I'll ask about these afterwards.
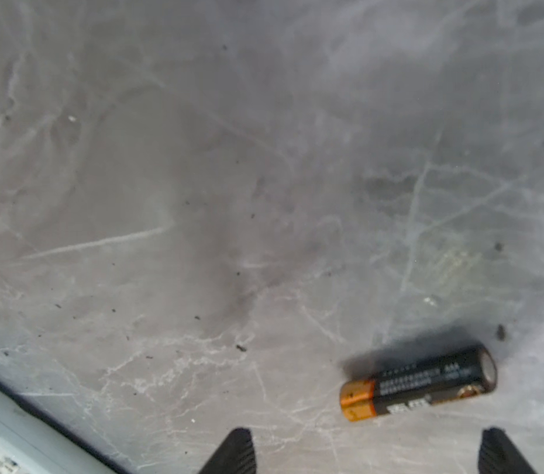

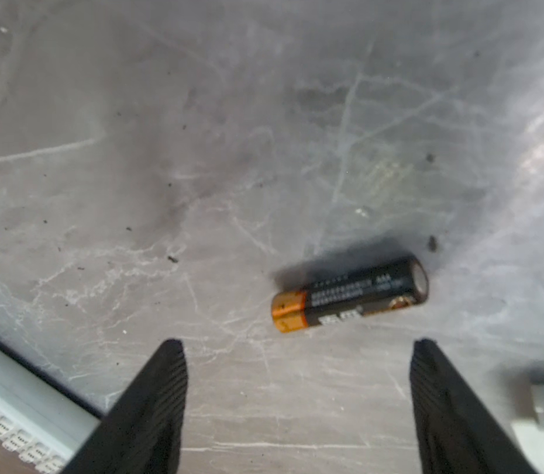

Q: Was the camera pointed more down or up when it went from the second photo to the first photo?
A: up
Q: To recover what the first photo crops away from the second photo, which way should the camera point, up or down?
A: down
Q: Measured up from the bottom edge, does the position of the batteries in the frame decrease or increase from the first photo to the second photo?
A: increase
